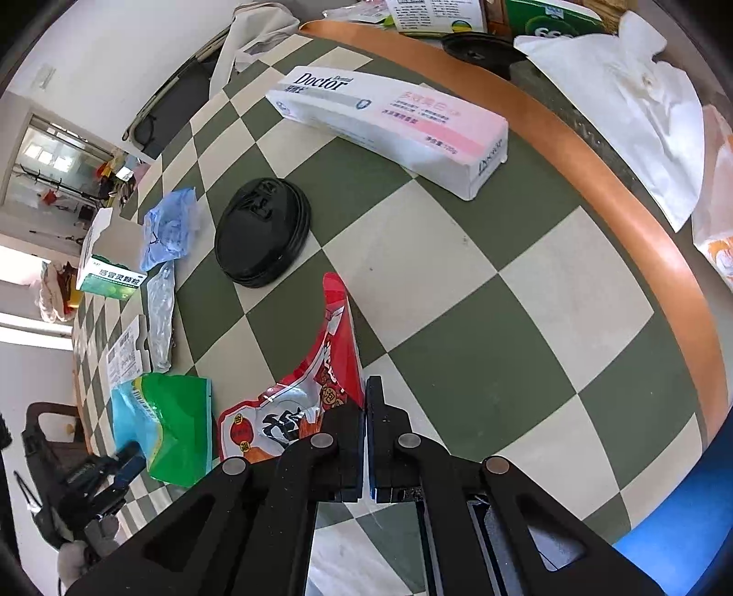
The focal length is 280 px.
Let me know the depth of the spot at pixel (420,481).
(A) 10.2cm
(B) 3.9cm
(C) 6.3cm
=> (C) 6.3cm
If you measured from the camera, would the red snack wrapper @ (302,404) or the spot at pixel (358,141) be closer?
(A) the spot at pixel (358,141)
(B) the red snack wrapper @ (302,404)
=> (B) the red snack wrapper @ (302,404)
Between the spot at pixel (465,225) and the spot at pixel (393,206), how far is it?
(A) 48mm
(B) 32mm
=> (A) 48mm
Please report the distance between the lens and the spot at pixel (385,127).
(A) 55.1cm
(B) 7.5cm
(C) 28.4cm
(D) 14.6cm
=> (D) 14.6cm
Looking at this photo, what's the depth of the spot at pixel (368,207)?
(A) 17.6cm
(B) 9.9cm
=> (A) 17.6cm
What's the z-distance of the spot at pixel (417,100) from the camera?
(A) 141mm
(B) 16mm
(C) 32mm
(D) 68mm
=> (A) 141mm
